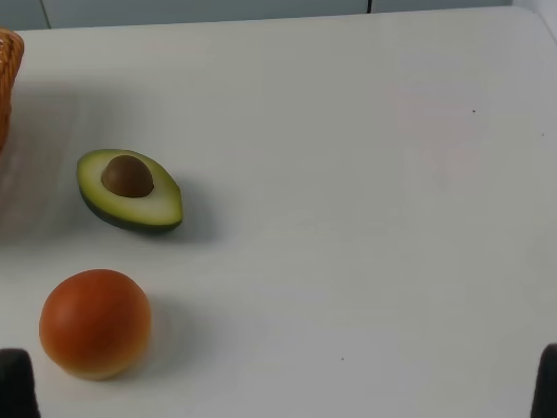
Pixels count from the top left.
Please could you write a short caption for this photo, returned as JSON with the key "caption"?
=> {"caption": "Produce resting on a pale tabletop, seen from a gripper's camera"}
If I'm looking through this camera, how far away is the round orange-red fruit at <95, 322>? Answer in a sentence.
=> I'd say 37.9 cm.
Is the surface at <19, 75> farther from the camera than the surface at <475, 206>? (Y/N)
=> Y.
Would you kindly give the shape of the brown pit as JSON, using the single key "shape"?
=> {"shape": "round"}
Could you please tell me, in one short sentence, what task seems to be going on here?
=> A gripper seems to be about to pick up or sort items of food on a table.
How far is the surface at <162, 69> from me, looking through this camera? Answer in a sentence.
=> The depth is 62.1 cm.
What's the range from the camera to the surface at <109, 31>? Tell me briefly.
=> About 66.7 cm.
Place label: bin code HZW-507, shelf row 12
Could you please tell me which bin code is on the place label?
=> HZW-507
